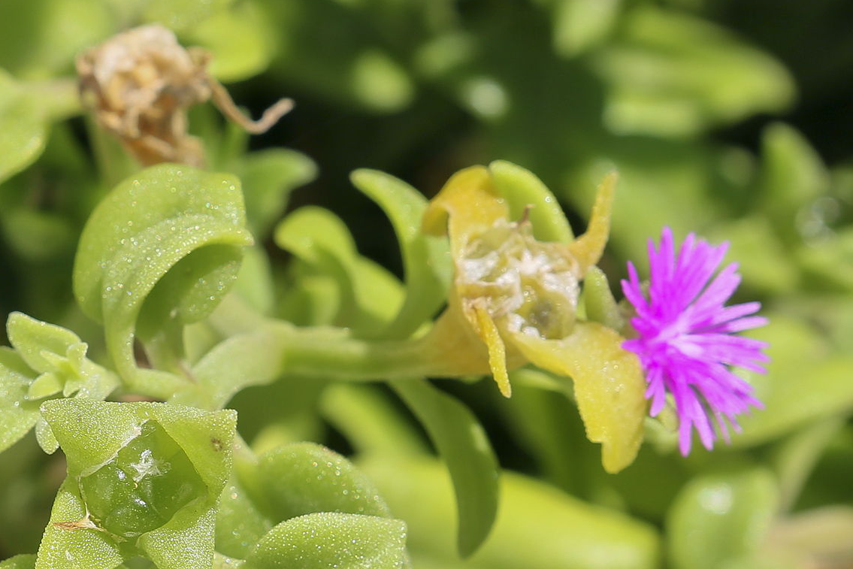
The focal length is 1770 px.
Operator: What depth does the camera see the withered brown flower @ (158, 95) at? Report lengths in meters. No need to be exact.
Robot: Maybe 0.11 m.
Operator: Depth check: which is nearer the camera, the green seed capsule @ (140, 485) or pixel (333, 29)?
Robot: The green seed capsule @ (140, 485) is closer.
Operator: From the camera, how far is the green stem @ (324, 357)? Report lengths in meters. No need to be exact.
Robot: 0.11 m from the camera.
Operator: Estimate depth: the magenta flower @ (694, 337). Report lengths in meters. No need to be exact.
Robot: It's 0.10 m away.
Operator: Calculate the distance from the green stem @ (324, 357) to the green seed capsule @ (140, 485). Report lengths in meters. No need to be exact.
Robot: Just about 0.02 m.
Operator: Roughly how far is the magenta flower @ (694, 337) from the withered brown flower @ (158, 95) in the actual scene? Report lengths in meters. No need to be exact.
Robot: About 0.04 m.
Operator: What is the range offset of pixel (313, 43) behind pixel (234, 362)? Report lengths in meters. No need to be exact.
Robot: It's 0.04 m deeper.
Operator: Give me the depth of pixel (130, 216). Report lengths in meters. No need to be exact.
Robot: About 0.10 m.
